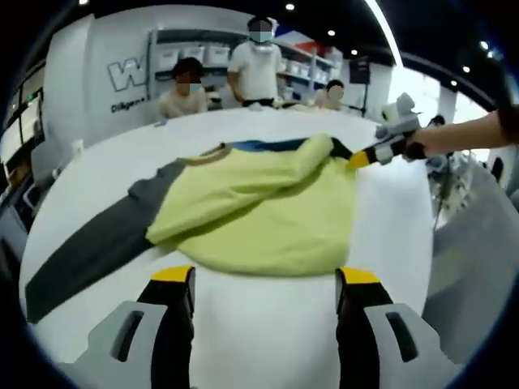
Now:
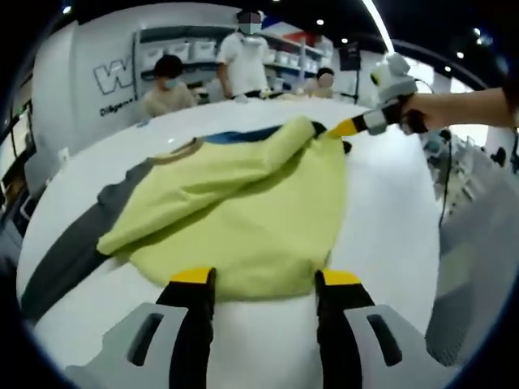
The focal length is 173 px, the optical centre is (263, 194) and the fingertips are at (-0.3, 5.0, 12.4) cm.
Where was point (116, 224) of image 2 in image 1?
[158, 216]
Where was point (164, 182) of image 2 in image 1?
[200, 182]
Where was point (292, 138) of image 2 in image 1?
[317, 151]
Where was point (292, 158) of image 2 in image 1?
[316, 169]
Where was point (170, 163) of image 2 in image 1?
[202, 165]
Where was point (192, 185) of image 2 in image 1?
[237, 186]
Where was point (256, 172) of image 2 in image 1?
[288, 179]
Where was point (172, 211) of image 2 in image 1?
[221, 207]
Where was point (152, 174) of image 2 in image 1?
[186, 174]
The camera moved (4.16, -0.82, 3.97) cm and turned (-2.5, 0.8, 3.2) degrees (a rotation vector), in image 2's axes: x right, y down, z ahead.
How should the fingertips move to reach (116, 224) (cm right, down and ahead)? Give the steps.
Same point in image 1: (158, 216)
Lens distortion: too large to triangulate
Depth ~ 15.0 cm
Right of the camera ~ -17.9 cm
Down from the camera ~ 3.6 cm
From the fingertips = (right, down, depth) - fingertips = (-17.9, 3.6, 15.0) - (-0.3, 5.0, 12.4) = (-17.6, -1.4, 2.6) cm
Would the fingertips close on that exact spot? no
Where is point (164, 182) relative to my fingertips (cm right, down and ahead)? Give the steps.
Same point in image 1: (200, 182)
Lens distortion: too large to triangulate
Depth ~ 22.7 cm
Right of the camera ~ -14.8 cm
Down from the camera ~ -1.8 cm
From the fingertips = (right, down, depth) - fingertips = (-14.8, -1.8, 22.7) - (-0.3, 5.0, 12.4) = (-14.5, -6.8, 10.3) cm
Would the fingertips close on that exact spot? no
